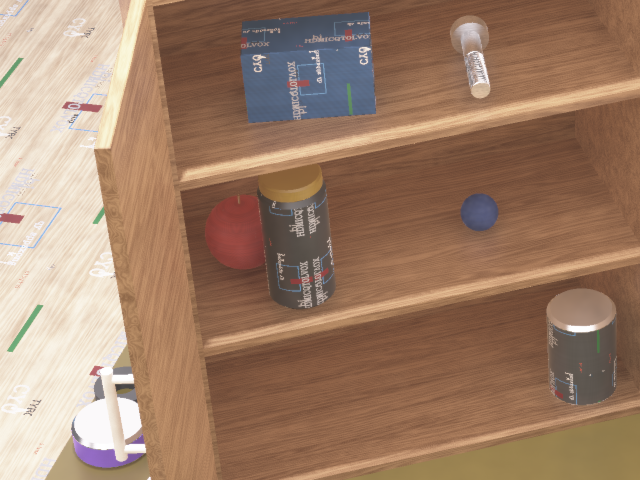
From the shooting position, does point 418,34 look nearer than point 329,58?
No

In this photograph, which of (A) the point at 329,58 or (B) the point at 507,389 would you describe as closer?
(A) the point at 329,58

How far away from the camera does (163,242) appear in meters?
2.114

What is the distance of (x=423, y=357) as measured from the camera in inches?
101.76

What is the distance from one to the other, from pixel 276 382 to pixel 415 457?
0.671ft

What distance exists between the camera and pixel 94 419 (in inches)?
98.72

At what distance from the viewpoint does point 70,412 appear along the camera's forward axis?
3.932 m

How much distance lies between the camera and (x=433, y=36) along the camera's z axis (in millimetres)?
2358

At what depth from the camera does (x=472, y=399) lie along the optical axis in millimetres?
2519

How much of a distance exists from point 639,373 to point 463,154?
0.306 meters

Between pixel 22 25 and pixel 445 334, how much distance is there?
2577 millimetres

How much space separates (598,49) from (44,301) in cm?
205.9

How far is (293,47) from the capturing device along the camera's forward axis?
7.259 ft

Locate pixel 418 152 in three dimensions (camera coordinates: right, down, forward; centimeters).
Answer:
(10.7, -9.5, 251.2)

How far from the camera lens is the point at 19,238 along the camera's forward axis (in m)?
4.358

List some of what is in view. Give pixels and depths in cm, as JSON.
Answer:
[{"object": "can", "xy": [99, 436], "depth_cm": 248.4}, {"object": "jar", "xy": [296, 236], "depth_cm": 228.1}]

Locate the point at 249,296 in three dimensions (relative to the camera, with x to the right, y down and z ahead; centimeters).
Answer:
(-7.2, 5.8, 236.7)
